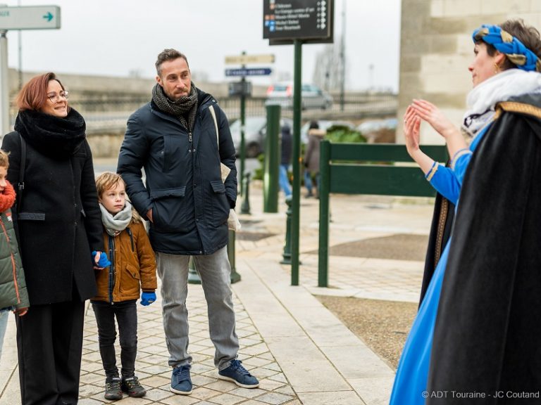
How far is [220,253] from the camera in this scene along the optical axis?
4348mm

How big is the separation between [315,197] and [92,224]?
1169cm

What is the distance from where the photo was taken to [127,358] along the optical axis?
13.7ft

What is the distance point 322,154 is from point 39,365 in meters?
3.94

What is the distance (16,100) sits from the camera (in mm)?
3807

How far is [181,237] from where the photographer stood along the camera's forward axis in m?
4.18

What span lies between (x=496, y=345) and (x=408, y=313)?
3.64 metres

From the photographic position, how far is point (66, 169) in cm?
379

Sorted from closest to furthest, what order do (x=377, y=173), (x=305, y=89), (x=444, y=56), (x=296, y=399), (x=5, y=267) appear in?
(x=5, y=267) < (x=296, y=399) < (x=377, y=173) < (x=444, y=56) < (x=305, y=89)

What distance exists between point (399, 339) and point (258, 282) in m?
2.13

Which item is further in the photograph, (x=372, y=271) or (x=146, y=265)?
(x=372, y=271)

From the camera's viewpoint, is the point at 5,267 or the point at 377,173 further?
the point at 377,173

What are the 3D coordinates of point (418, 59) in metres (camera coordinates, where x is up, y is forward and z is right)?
(2.71, 13.97, 2.80)

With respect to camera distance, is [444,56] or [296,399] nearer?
[296,399]

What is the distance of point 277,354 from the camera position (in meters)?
4.95

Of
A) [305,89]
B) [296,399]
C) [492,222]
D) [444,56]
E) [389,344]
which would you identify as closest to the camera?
[492,222]

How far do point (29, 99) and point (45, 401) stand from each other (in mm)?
1540

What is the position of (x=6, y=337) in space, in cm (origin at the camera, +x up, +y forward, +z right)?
(-99, 540, -193)

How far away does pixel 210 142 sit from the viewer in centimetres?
427

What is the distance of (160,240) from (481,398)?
216 cm

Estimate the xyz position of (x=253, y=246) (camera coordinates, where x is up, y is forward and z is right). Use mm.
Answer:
(-577, 9680, -226)

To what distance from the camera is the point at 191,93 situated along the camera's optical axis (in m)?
4.21

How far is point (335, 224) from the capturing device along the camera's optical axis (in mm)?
11781
